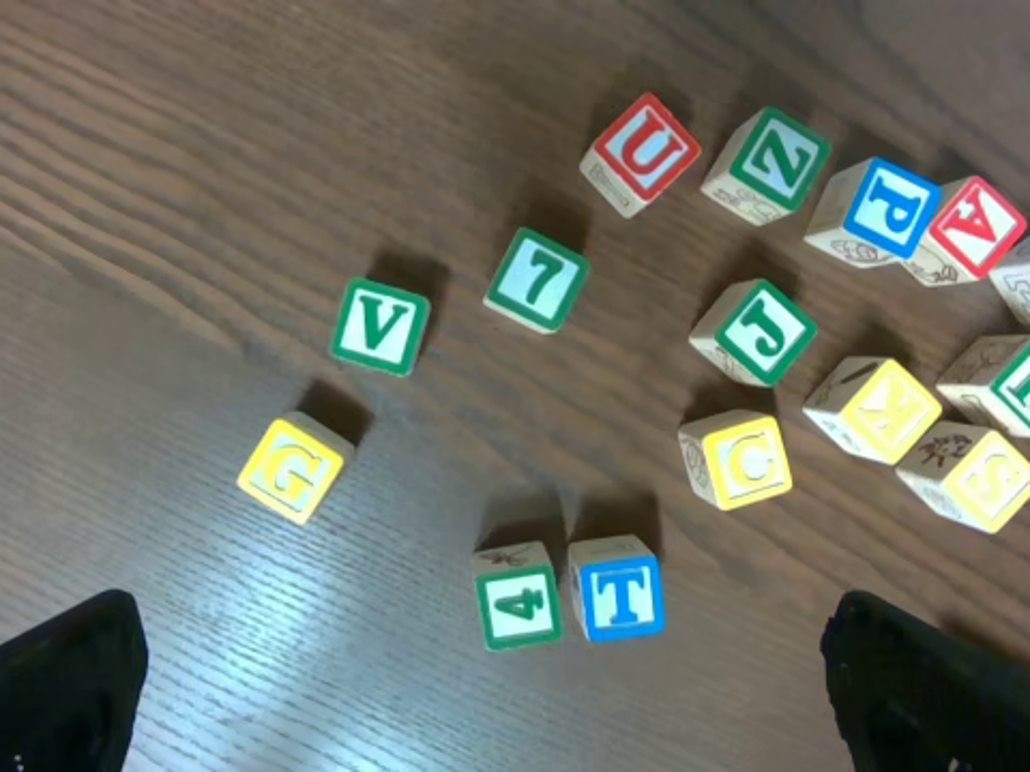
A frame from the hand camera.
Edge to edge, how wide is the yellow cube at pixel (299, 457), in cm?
3.0

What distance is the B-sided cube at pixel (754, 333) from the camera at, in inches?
10.2

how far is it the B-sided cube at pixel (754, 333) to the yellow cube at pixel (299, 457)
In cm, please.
17.5

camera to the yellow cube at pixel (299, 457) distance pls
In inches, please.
10.1

